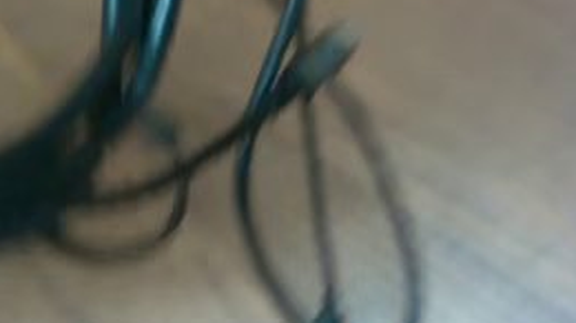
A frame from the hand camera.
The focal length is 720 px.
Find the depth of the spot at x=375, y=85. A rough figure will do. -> 0.39 m
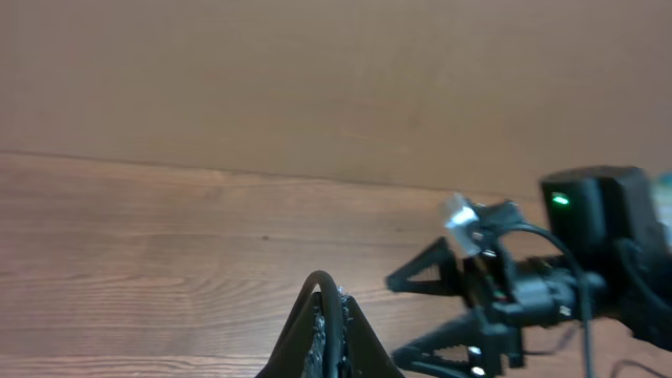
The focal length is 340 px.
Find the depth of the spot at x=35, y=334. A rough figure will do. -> 0.48 m
